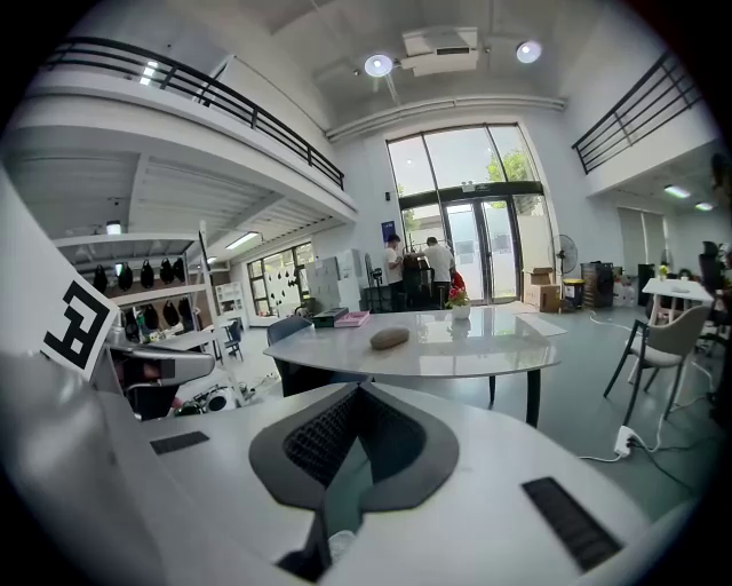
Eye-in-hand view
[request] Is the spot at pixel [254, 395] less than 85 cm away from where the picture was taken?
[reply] no
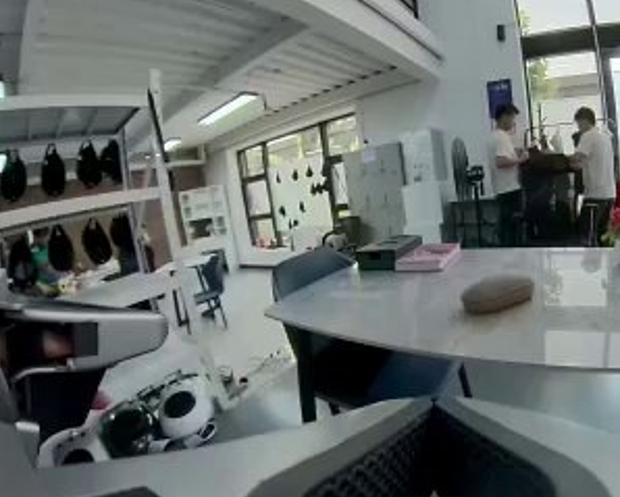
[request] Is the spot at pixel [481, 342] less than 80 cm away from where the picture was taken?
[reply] yes
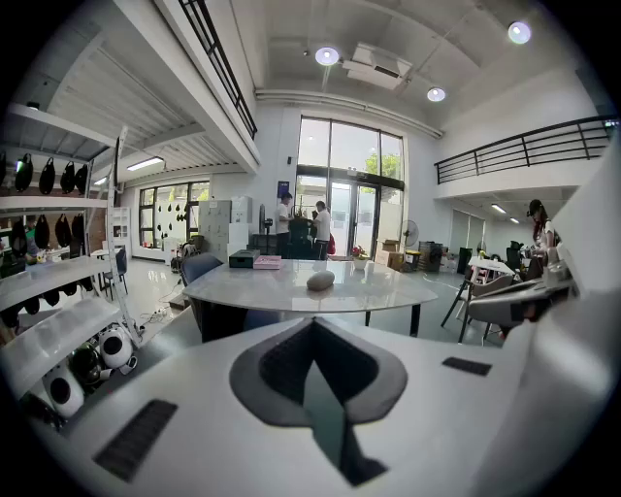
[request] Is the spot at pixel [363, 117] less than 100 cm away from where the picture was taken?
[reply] no
